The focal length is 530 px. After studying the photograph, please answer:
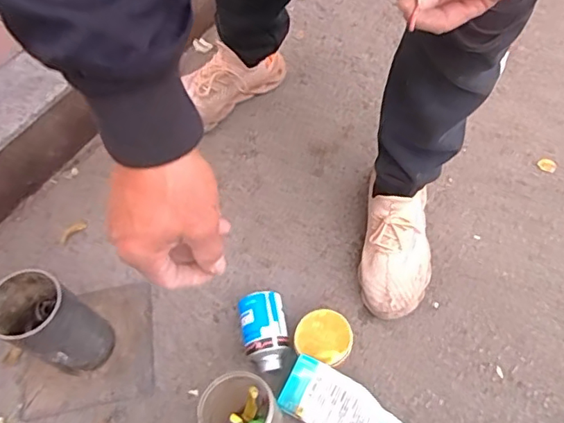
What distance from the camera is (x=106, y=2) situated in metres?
0.296

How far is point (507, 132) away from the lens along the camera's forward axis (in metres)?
1.005

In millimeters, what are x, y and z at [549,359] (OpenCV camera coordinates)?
(425, 236, 788)

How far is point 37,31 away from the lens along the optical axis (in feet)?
0.999

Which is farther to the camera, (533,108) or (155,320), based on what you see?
(533,108)

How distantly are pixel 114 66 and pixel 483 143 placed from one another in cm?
84.7

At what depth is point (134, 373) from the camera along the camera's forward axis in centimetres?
83.9

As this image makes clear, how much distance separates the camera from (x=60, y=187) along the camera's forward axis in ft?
3.346

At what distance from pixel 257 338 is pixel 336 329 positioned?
114 mm

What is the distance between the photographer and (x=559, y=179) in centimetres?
93.7

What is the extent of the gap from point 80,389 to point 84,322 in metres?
0.123

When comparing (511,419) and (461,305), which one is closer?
(511,419)

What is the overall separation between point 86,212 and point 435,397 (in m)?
0.664

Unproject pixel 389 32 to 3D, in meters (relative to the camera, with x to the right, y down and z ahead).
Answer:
(0.243, -0.397, 1.145)

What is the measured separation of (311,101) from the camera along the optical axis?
1.081 metres

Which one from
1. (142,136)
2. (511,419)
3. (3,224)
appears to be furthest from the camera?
(3,224)

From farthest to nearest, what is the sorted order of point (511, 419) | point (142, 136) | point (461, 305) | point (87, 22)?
1. point (461, 305)
2. point (511, 419)
3. point (142, 136)
4. point (87, 22)

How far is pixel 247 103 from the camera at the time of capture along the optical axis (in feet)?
3.518

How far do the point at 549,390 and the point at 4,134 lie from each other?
934 mm

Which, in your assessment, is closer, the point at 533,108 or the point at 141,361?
the point at 141,361

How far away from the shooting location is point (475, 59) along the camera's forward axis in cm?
54.2

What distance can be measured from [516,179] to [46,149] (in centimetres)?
83.5

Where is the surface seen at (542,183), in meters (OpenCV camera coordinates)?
(0.496, -0.053, 0.937)
